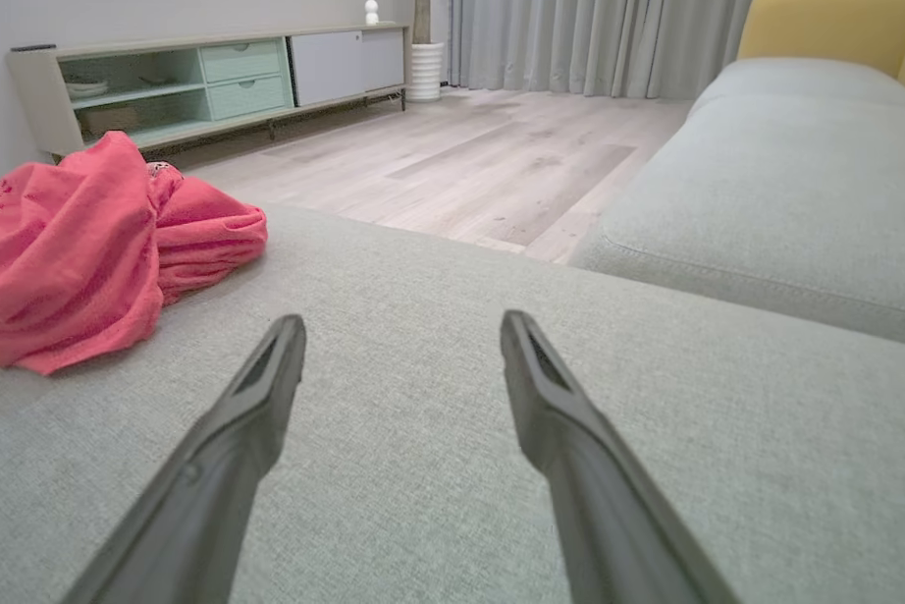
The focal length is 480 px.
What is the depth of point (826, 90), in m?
1.23
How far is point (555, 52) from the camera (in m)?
3.40
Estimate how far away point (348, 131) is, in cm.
263.0
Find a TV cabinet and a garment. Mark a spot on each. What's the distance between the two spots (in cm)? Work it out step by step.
TV cabinet: at (209, 83), depth ≈ 200.8 cm
Garment: at (90, 259), depth ≈ 29.8 cm
Offset across the image ≈ 102.8 cm
Depth offset = 200.8 - 29.8 = 171.0 cm
Distance = √(offset across the image² + depth offset²) = √(102.8² + 171.0²) = 199.5 cm
